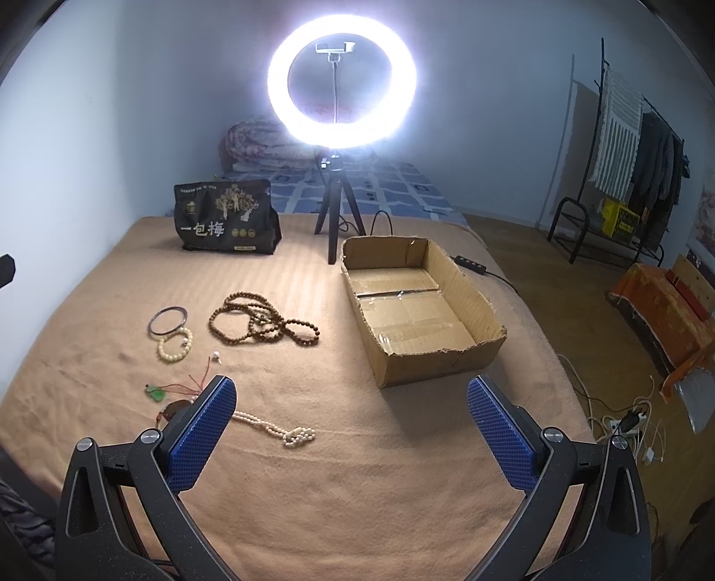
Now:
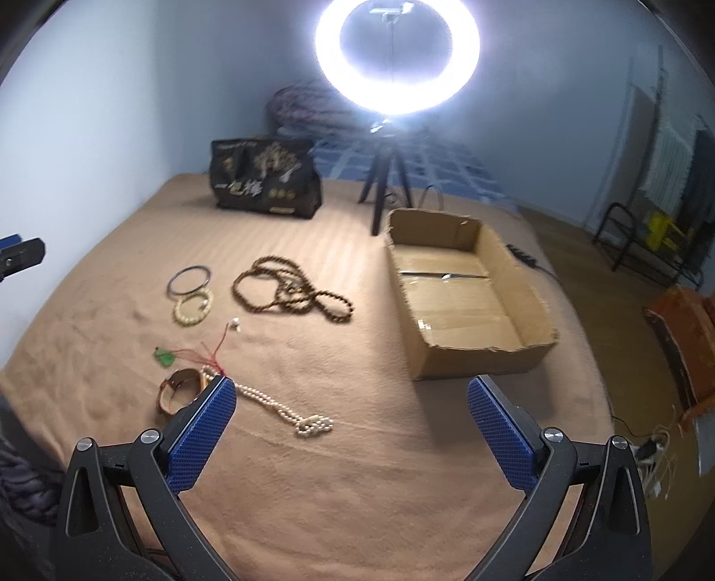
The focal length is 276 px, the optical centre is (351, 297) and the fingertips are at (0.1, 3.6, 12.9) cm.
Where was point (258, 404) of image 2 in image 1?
[247, 424]
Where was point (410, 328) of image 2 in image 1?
[370, 342]
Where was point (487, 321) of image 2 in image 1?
[442, 328]
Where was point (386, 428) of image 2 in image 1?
[362, 431]
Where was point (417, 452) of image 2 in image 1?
[393, 449]
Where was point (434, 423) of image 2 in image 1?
[404, 422]
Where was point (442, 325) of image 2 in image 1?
[400, 337]
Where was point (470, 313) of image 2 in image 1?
[425, 323]
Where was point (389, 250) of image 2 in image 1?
[346, 277]
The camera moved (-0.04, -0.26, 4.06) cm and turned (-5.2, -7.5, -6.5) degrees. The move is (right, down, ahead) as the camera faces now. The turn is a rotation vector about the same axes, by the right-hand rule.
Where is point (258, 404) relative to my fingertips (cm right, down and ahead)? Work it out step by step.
In image 1: (247, 424)
Lens distortion: too large to triangulate
Estimated depth ≈ 23.8 cm
Right of the camera ≈ -8.9 cm
Down from the camera ≈ 10.2 cm
Offset = (right, down, depth) − fingertips = (-8.9, 10.2, 23.8) − (0.1, 3.6, 12.9) = (-9.0, 6.6, 10.9) cm
Would the fingertips close on that exact spot? no
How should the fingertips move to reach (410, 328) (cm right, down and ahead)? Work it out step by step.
In image 1: (370, 342)
Lens distortion: small
Corrected for the turn = (370, 342) rotated by (5.2, 7.5, 6.5) degrees = (402, 321)
Shift in x = 402 − 410 = -8 px, too small to triangulate
Estimated depth ≈ 25.9 cm
Right of the camera = (x − centre x) × depth / focal length = (410 − 351) × 25.9 / 276 = 5.5 cm
Down from the camera = (y − centre y) × depth / focal length = (328 − 297) × 25.9 / 276 = 2.9 cm
Offset = (right, down, depth) − fingertips = (5.5, 2.9, 25.9) − (0.1, 3.6, 12.9) = (5.4, -0.7, 13.0) cm
Would the fingertips close on that exact spot? no
